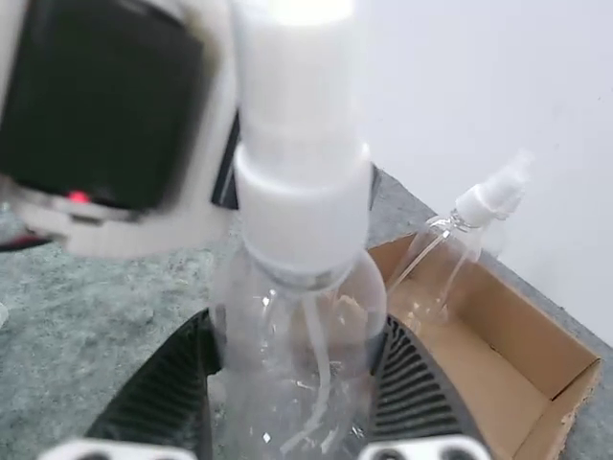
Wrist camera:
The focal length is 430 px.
Input: If you stretched a string from the spot at pixel 385,19 straight to the spot at pixel 135,196, how long would it be? In millimetres, please. Spell it out.
Output: five hundred forty-seven millimetres
Input: Can you tell me which is farther away, the spot at pixel 115,342 or the spot at pixel 385,19?
Output: the spot at pixel 385,19
Input: I need to know which is nearer the camera, the spot at pixel 506,361 or the spot at pixel 572,418.
Output: the spot at pixel 572,418
Input: If you measured straight from the spot at pixel 572,418 to the spot at pixel 115,342 with a ruler, what would you get? In millimetres, please. Spell it out.
Output: two hundred sixty-six millimetres
Input: what is distance of the spot at pixel 9,329 to the camera
In millimetres, please. Spell it out.
Output: two hundred twenty-two millimetres
Input: depth check: the spot at pixel 135,196 beyond the spot at pixel 397,15?
Output: no
Input: Not the pixel distance, the real one: how far is the spot at pixel 506,361 from the spot at pixel 9,329? In millimetres, please. Spell it out.
Output: three hundred thirty-eight millimetres
